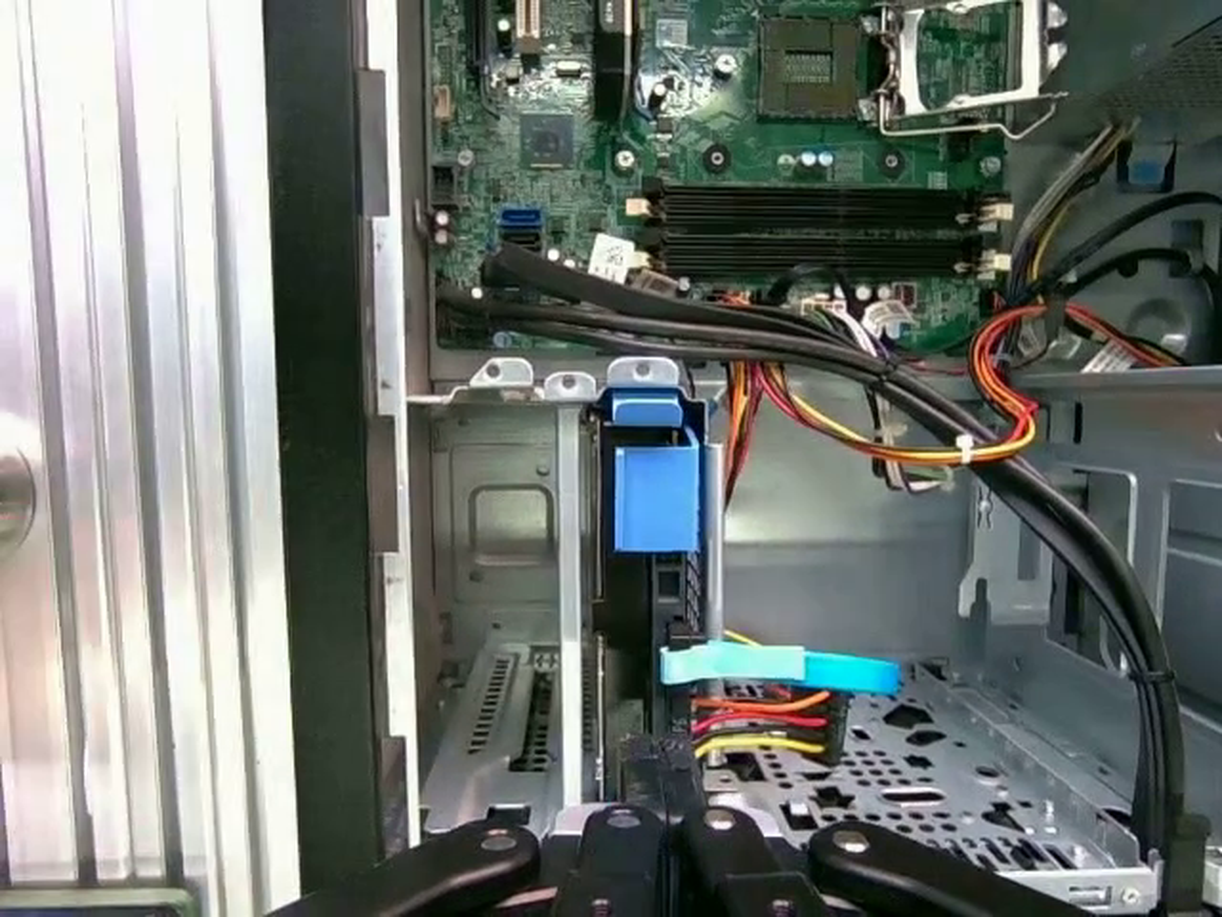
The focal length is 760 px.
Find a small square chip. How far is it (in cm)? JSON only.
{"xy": [808, 56], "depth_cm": 31.5}
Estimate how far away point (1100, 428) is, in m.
0.267
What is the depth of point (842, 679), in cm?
18.4
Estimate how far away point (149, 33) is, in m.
0.317
